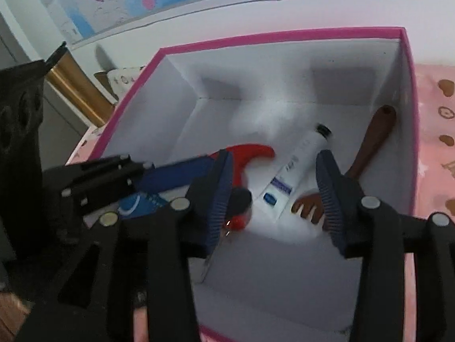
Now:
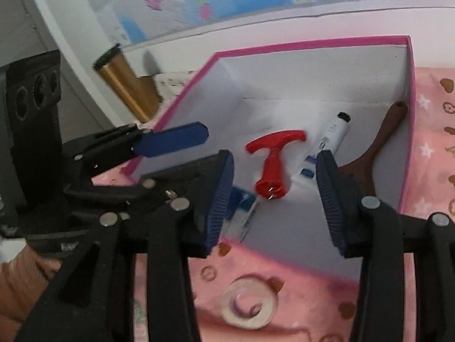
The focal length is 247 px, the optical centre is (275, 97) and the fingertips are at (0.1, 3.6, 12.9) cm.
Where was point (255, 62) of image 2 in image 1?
[207, 59]
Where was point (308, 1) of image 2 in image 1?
out of view
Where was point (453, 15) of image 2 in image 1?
out of view
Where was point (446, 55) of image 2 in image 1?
[445, 50]
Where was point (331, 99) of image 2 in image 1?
[302, 103]
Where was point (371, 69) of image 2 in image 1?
[352, 65]
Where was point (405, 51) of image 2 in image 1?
[398, 46]
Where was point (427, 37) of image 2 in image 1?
[424, 27]
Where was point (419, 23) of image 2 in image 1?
[415, 9]
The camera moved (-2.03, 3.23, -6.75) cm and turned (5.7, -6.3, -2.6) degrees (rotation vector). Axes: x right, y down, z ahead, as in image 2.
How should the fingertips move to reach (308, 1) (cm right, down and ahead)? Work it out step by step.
Same point in image 1: out of view, so can't triangulate
Estimated depth ≈ 30.0 cm
Right of the camera ≈ 4.4 cm
Down from the camera ≈ -12.4 cm
From the fingertips = (right, down, depth) - fingertips = (4.4, -12.4, 30.0) - (0.1, 3.6, 12.9) = (4.3, -16.0, 17.1) cm
Is that point where the fingertips would close? no
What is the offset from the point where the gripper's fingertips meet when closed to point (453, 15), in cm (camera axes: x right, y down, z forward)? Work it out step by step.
Same point in image 1: out of view, so can't triangulate
Estimated depth ≈ 21.5 cm
Right of the camera ≈ 20.3 cm
Down from the camera ≈ -9.3 cm
From the fingertips = (right, down, depth) - fingertips = (20.3, -9.3, 21.5) - (0.1, 3.6, 12.9) = (20.2, -12.9, 8.6) cm
Is that point where the fingertips would close? no
